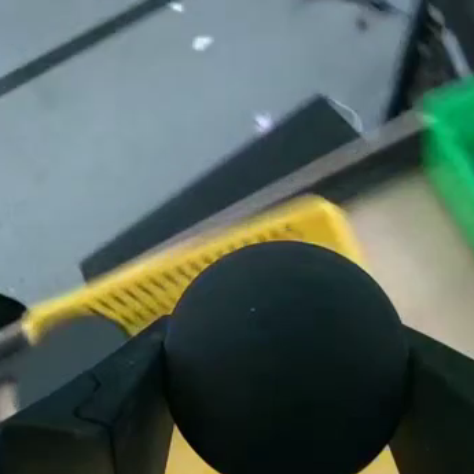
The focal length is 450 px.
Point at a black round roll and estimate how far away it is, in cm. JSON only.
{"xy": [287, 351], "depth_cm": 7.9}
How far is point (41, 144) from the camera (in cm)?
121.4
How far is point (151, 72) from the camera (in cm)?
121.7
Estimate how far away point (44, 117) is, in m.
1.24
